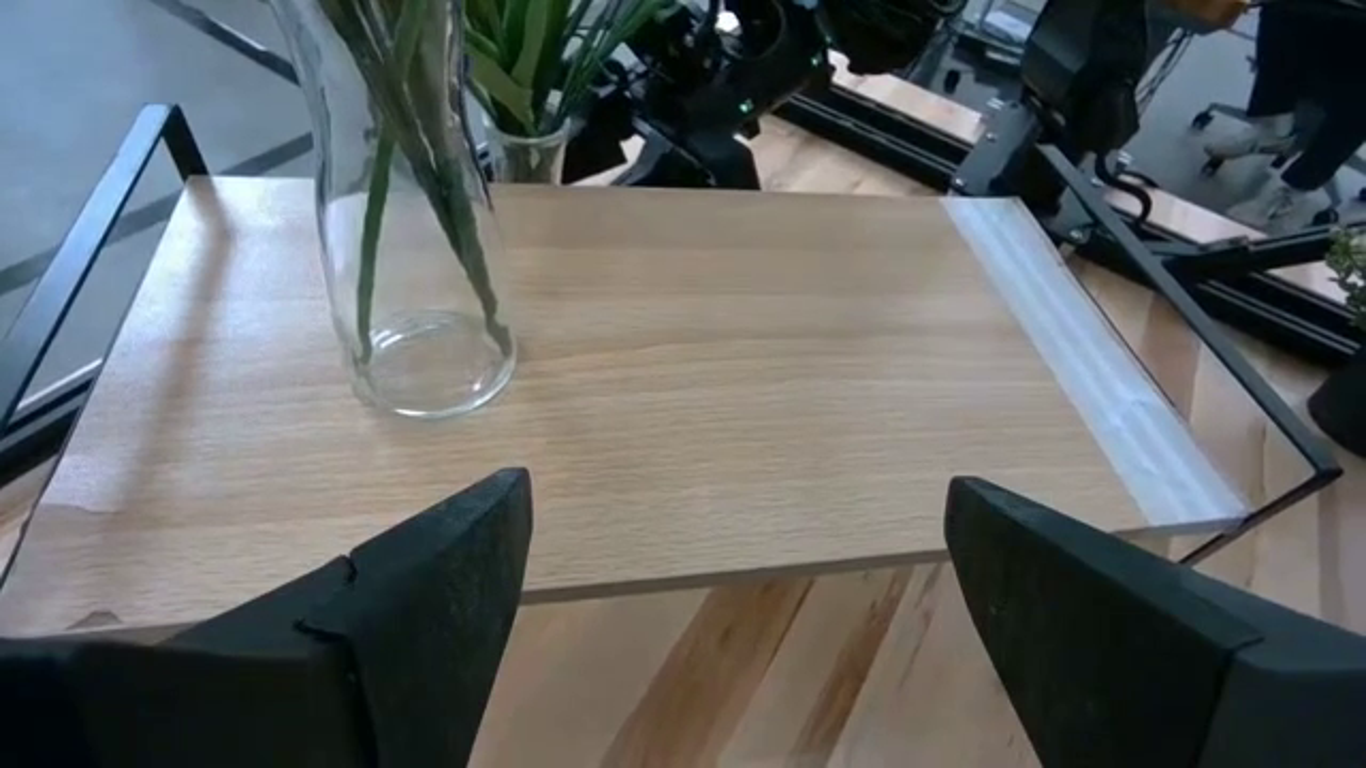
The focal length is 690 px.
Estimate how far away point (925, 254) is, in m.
0.336
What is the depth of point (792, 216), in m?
0.339
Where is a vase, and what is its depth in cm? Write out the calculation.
Position in the image: (406, 212)
Edge pixels: (318, 215), (486, 186)
Size in the image = √((486 - 318)² + (215 - 186)²) = 170 px
Real size ≈ 4.7 cm
Depth = focal length · real size / size in the image = 690 · 4.7 / 170 = 19.1 cm
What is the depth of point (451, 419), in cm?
23.4
